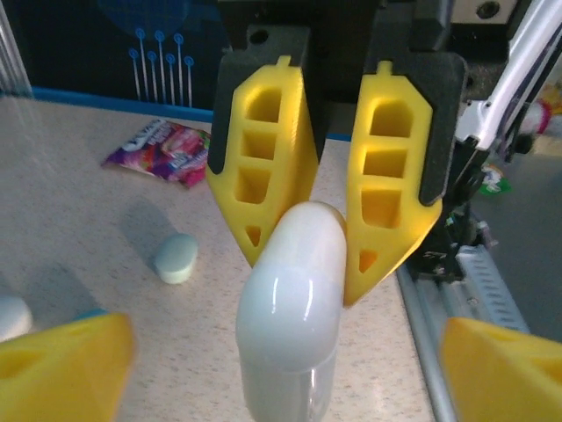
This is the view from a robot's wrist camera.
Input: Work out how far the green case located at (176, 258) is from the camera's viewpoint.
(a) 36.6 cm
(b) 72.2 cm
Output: a
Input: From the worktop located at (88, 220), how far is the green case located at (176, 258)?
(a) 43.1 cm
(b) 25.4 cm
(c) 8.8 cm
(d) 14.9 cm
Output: d
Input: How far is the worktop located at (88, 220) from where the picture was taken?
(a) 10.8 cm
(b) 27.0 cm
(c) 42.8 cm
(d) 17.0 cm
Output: c
